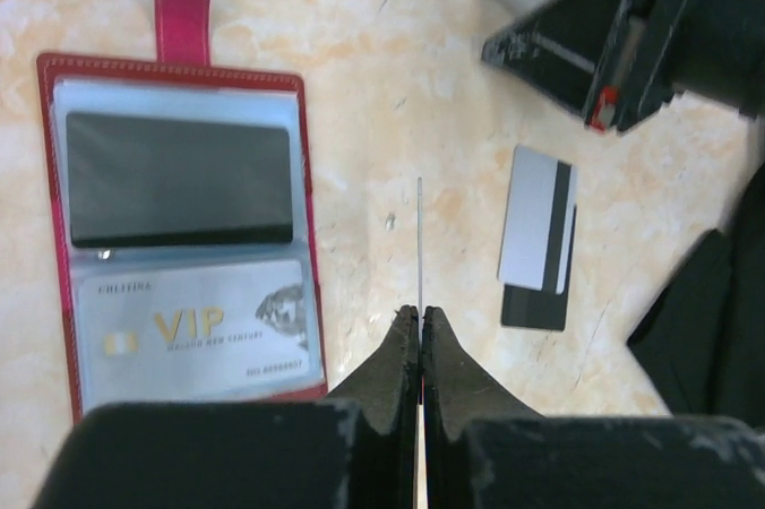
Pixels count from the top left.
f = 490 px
(1) Does the silver plastic VIP credit card located at (191, 334) fall inside the right half of the frame?
Solution: no
(2) If you ran np.flipud on the photo, which side would the silver plastic VIP credit card located at (191, 334) appear on, left or right?
Solution: left
(3) Which vertical edge of the picture, left or right, is furthest from the card holder located at (174, 138)?
Solution: right
(4) Spin the picture a full turn in its own plane. Which side of the dark card located at (178, 181) is the thin credit card located at (538, 229) on then, left or right?
Solution: right
(5) If I tell someone standing where the camera is to look left of the dark card located at (178, 181) to find the thin credit card located at (538, 229), is that correct advice?
Solution: no
(6) Ranking the objects by how close they appear to the image's bottom edge, closest first, does the dark card located at (178, 181) rank above the silver plastic VIP credit card located at (191, 334)?
Solution: no
